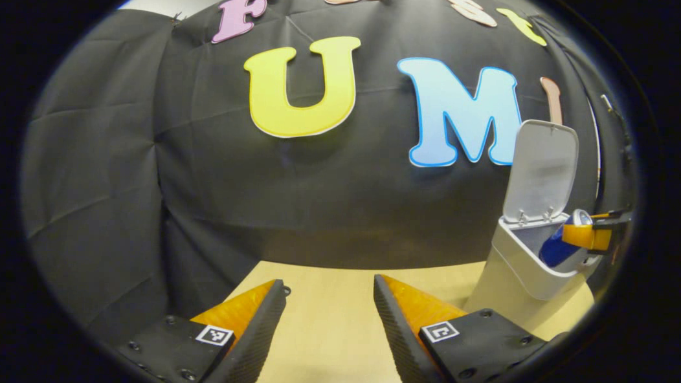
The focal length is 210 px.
**Question:** Please tell me the depth of the spot at pixel (318, 279) as seen from the camera.
**Answer:** About 61.3 centimeters.

**Question:** Is the spot at pixel (368, 56) more in the foreground than the spot at pixel (171, 147)? Reply YES or NO.
**Answer:** YES.

**Question:** Can you tell how much farther the camera is from the spot at pixel (177, 310) than from the spot at pixel (420, 131)?
**Answer:** About 8.1 centimeters.

**Question:** Say whether the spot at pixel (363, 304) is located less than 80 centimeters from the camera that shot this. Reply YES or NO.
**Answer:** YES.

